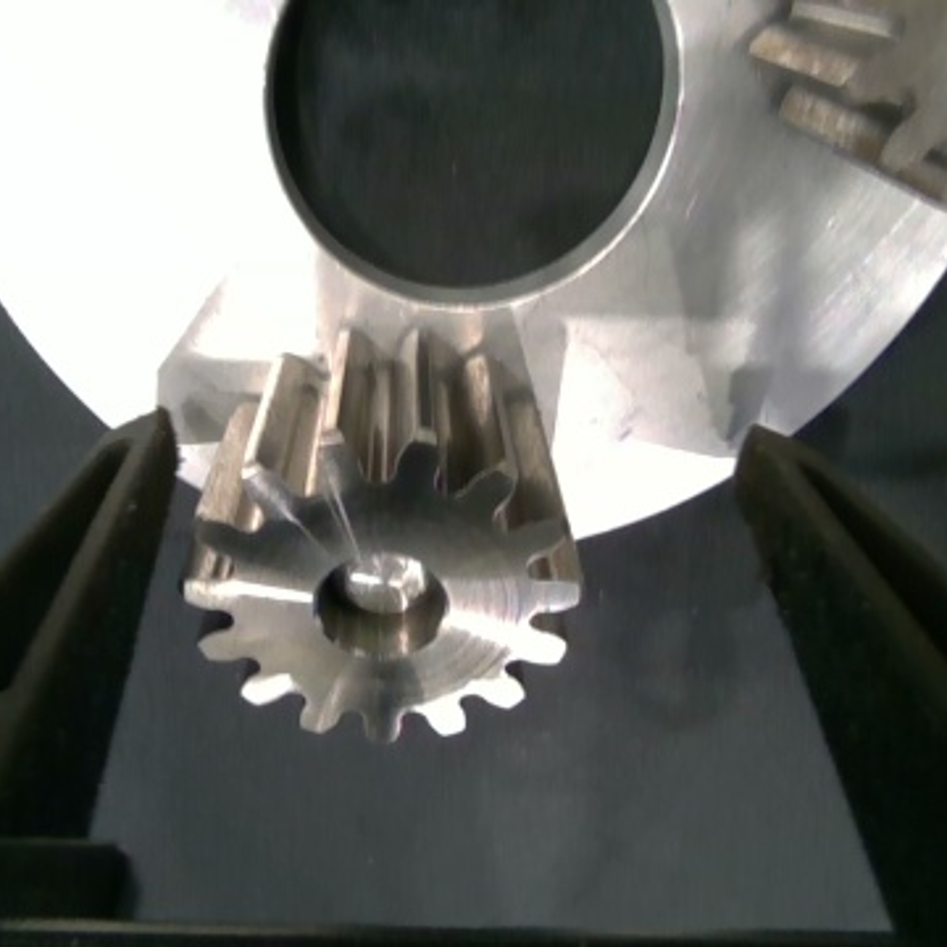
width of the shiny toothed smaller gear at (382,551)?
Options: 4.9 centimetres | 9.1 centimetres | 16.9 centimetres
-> 4.9 centimetres
